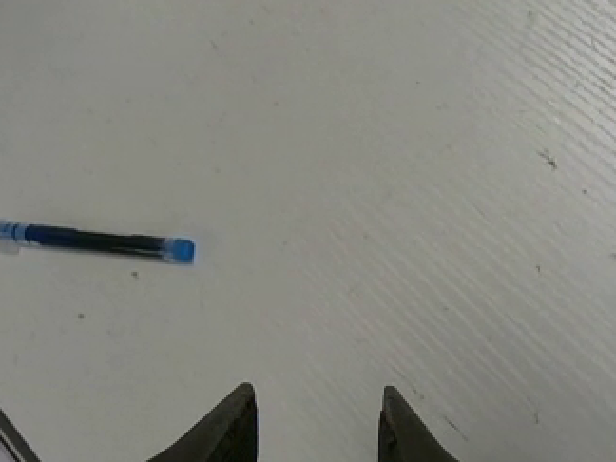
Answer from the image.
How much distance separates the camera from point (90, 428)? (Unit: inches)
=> 13.1 inches
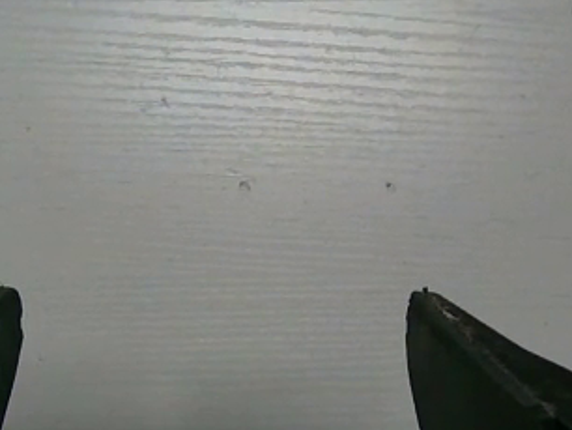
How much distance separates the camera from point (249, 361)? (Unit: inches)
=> 10.5 inches
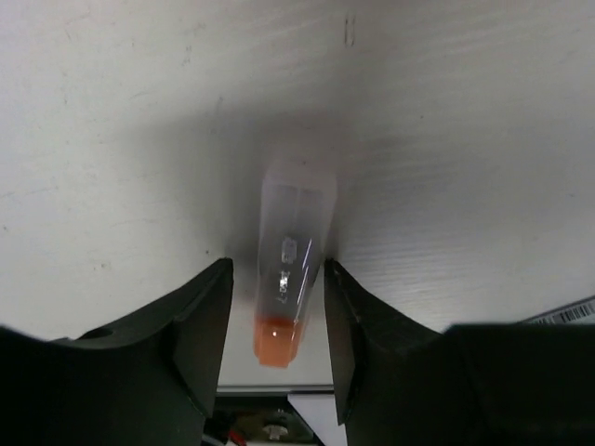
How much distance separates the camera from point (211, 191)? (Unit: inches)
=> 5.0 inches
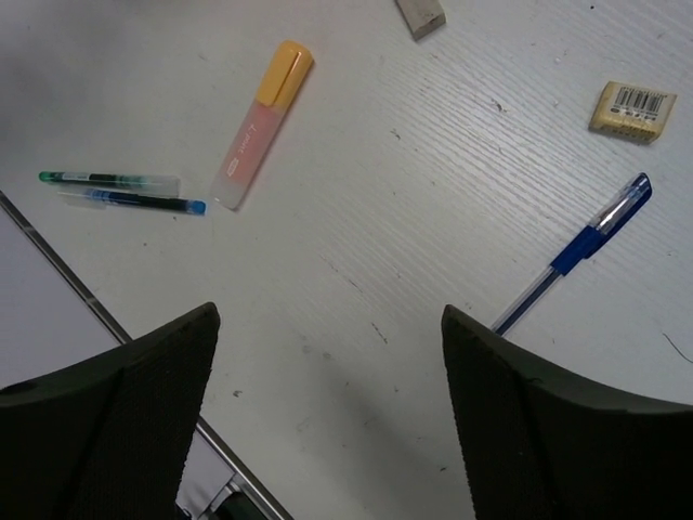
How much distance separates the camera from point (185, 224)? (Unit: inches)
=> 12.6 inches
